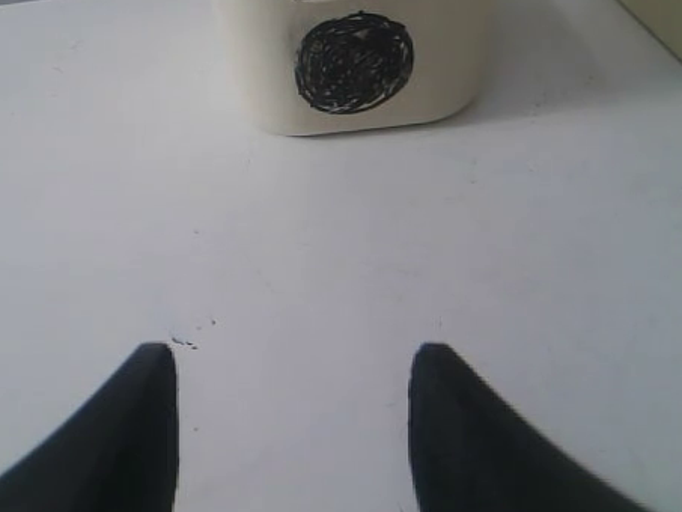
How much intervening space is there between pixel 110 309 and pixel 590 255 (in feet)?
0.745

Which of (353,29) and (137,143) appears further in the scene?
(137,143)

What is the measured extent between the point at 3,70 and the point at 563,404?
18.85 inches

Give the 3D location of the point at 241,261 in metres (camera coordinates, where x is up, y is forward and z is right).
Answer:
(-0.003, 0.369, -0.050)

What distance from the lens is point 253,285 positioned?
355 millimetres

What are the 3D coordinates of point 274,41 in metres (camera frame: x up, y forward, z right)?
(0.116, 0.393, -0.036)

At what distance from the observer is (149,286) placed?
1.177ft

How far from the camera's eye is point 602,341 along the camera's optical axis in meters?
0.320

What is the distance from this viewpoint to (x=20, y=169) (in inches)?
17.52

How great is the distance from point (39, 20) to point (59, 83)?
139mm

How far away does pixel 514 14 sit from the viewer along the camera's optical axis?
561 millimetres

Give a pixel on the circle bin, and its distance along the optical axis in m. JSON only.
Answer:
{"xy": [354, 57], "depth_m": 0.401}

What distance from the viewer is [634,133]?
431 mm

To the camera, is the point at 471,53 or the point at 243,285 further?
the point at 471,53

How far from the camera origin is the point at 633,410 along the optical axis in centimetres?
29.4

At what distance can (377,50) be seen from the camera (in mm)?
399

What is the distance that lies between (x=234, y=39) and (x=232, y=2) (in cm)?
2.8

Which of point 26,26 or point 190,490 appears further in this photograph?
point 26,26
